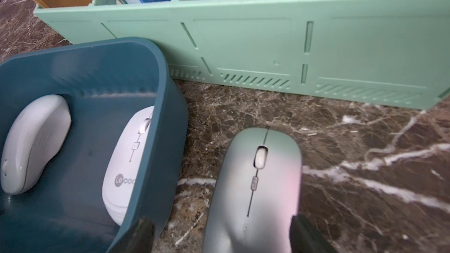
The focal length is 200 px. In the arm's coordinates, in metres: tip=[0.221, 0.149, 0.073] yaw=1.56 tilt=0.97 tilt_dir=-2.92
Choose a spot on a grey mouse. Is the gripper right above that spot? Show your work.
Grey mouse: pixel (254, 197)
Spot straight below the gripper: (238, 227)
Gap right in the picture ≈ 0.012 m
Gap up in the picture ≈ 0.017 m
Picture right, in the arm's axes = (cos(yaw), sin(yaw)) = (cos(1.56), sin(1.56)) = (0.011, 1.000)
Picture up, in the arm's axes = (-sin(yaw), cos(yaw)) = (-1.000, 0.011)
Move = gap right · picture right + gap up · picture up = 0.012 · (0.011, 1.000) + 0.017 · (-1.000, 0.011) = (-0.017, 0.012) m
Goal = tip + move = (0.221, 0.149) + (-0.017, 0.012) = (0.204, 0.161) m
Distance to move = √((-0.017)² + 0.012²) = 0.021 m
Lined up (within 0.02 m)? 0.021 ≥ 0.02, so no
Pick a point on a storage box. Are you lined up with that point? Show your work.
Storage box: pixel (26, 237)
Spot straight below the gripper: (238, 227)
Gap right in the picture ≈ -0.187 m
Gap up in the picture ≈ -0.010 m
Picture right, in the arm's axes = (cos(yaw), sin(yaw)) = (cos(1.56), sin(1.56)) = (0.011, 1.000)
Picture up, in the arm's axes = (-sin(yaw), cos(yaw)) = (-1.000, 0.011)
Move = gap right · picture right + gap up · picture up = -0.187 · (0.011, 1.000) + (-0.010) · (-1.000, 0.011) = (0.008, -0.187) m
Goal = tip + move = (0.221, 0.149) + (0.008, -0.187) = (0.229, -0.038) m
Distance to move = √(0.008² + (-0.187)²) = 0.187 m
Lined up (within 0.02 m)? 0.187 ≥ 0.02, so no
